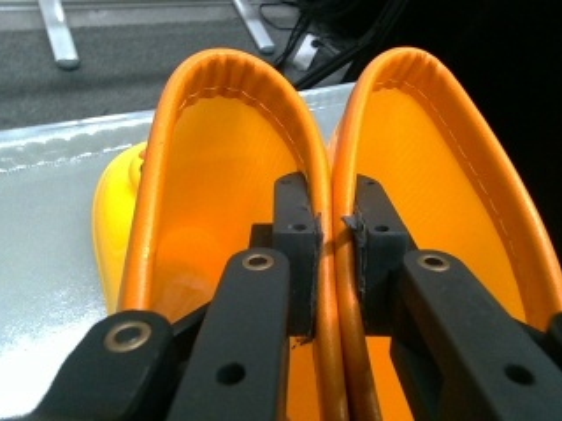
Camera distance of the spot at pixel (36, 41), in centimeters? 129.9 cm
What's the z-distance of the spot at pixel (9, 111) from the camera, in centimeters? 116.6 cm
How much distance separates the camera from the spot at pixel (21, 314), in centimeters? 24.4 cm
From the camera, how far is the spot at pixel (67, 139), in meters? 0.292 m
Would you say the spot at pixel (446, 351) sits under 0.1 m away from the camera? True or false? true
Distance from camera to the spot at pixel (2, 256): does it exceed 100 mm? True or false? true
